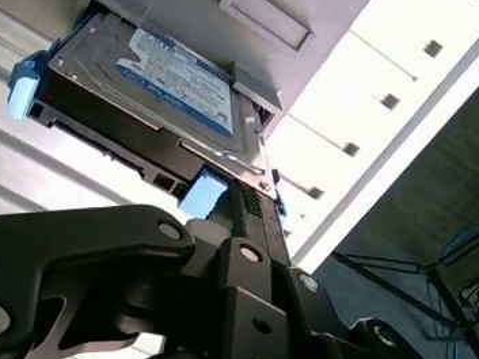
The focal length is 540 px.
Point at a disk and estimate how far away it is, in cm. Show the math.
Position in the image: (160, 81)
Opposite edges: (56, 52), (268, 167)
Apparent size = sqrt((268 - 56)**2 + (167 - 52)**2) = 241 px
Physical size ~ 9.7 cm
Distance = focal length * physical size / apparent size = 540 * 9.7 / 241 = 21.7 cm
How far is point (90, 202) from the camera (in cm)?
39.1
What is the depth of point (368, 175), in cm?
38.1
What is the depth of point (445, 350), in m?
1.573
